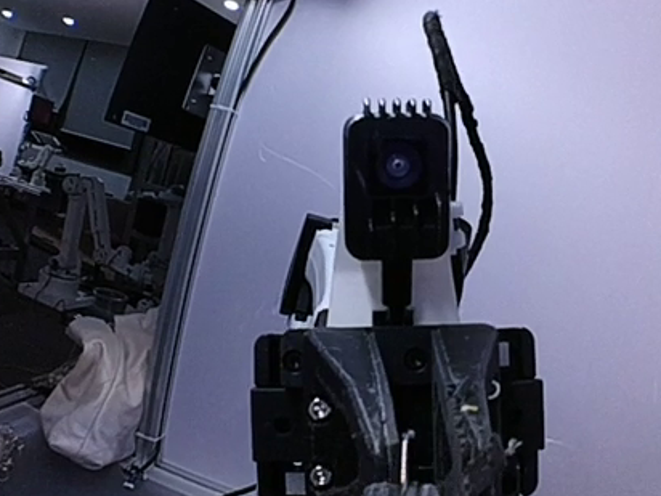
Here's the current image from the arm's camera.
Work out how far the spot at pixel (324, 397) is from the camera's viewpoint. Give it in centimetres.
17.2 centimetres.
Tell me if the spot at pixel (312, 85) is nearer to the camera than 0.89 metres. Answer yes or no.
Yes.
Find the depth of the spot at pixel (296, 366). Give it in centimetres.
18.0 centimetres.
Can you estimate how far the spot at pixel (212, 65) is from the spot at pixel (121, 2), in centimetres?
424.2 centimetres.
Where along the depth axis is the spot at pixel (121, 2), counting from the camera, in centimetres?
426.5 centimetres.
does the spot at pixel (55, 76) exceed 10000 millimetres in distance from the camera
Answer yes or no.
No.
